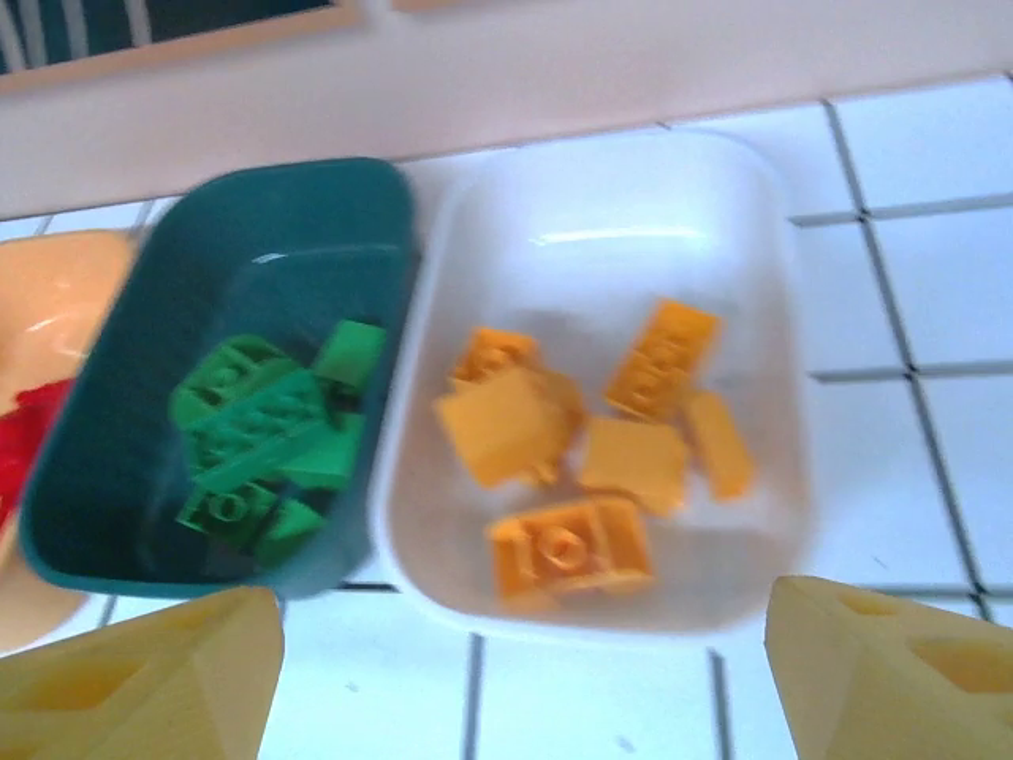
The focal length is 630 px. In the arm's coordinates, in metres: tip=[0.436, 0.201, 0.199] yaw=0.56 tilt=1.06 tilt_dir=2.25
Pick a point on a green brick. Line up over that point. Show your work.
Green brick: pixel (350, 355)
Spot straight below the gripper: (623, 729)
Gap right in the picture ≈ -0.125 m
Gap up in the picture ≈ 0.183 m
Picture right, in the arm's axes = (cos(yaw), sin(yaw)) = (cos(0.56), sin(0.56)) = (0.847, 0.531)
Picture up, in the arm's axes = (-sin(yaw), cos(yaw)) = (-0.531, 0.847)
Move = gap right × picture right + gap up × picture up = -0.125 × (0.847, 0.531) + 0.183 × (-0.531, 0.847) = (-0.203, 0.089) m
New position = tip + move = (0.436, 0.201) + (-0.203, 0.089) = (0.233, 0.290) m
Distance to move = √((-0.203)² + 0.089²) = 0.222 m
Lined up before the move (within 0.02 m)? 0.222 ≥ 0.02, so no
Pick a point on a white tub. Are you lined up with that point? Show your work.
White tub: pixel (561, 244)
Spot straight below the gripper: (623, 729)
Gap right in the picture ≈ -0.005 m
Gap up in the picture ≈ 0.248 m
Picture right, in the arm's axes = (cos(yaw), sin(yaw)) = (cos(0.56), sin(0.56)) = (0.847, 0.531)
Picture up, in the arm's axes = (-sin(yaw), cos(yaw)) = (-0.531, 0.847)
Move = gap right × picture right + gap up × picture up = -0.005 × (0.847, 0.531) + 0.248 × (-0.531, 0.847) = (-0.136, 0.207) m
New position = tip + move = (0.436, 0.201) + (-0.136, 0.207) = (0.300, 0.408) m
Distance to move = √((-0.136)² + 0.207²) = 0.248 m
Lined up (within 0.02 m)? 0.248 ≥ 0.02, so no
